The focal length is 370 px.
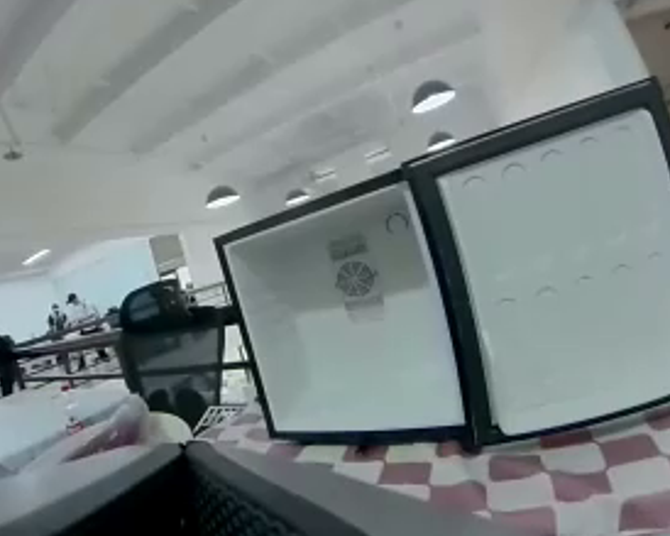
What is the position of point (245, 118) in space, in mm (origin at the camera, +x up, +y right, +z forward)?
(2333, -1264, 5421)

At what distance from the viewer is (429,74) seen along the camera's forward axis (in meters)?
5.482

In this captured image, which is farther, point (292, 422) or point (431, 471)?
point (292, 422)

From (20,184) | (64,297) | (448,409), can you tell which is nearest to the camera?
(448,409)

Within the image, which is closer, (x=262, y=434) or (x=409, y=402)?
(x=409, y=402)

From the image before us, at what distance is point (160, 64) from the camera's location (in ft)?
11.822

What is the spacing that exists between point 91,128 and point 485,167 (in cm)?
531.3

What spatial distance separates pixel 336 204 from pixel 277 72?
4.618 m

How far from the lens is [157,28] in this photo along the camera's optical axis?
315.4 cm

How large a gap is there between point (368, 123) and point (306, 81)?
1.224m

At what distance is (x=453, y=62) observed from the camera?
5389mm

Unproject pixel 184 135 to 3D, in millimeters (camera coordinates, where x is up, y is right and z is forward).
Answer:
(2129, -2241, 5281)

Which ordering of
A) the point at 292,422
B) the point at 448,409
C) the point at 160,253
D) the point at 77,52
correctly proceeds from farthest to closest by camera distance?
the point at 160,253
the point at 77,52
the point at 292,422
the point at 448,409

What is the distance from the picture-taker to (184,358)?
1262 millimetres

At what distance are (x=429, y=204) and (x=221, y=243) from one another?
426 mm

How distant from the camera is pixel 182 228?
5.520m

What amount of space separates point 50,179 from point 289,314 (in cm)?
524.2

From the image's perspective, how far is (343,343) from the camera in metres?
0.950

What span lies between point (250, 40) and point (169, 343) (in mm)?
4070

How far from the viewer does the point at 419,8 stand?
4323mm

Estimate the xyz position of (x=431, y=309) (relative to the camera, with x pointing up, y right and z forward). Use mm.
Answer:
(-91, 218, 875)

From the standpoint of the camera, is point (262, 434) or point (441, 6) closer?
point (262, 434)

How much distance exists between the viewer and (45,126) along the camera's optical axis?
3.561 m
